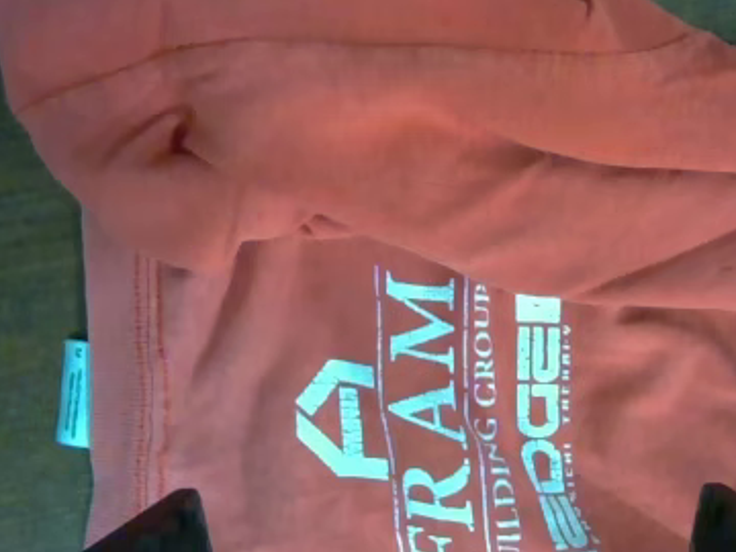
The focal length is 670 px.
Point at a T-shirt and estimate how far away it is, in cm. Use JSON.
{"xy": [546, 262], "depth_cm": 20.8}
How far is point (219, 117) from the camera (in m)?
0.18
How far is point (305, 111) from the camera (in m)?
0.18
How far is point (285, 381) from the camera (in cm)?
21.3
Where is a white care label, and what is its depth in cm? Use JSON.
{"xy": [74, 397], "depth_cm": 21.2}
